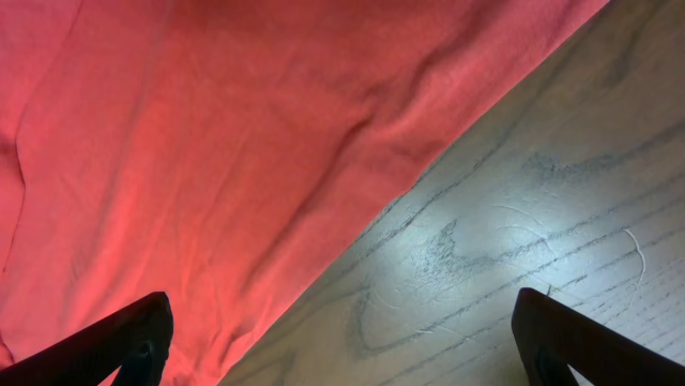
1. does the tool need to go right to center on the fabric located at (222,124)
no
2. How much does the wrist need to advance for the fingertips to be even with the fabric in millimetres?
132
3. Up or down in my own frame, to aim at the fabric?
up
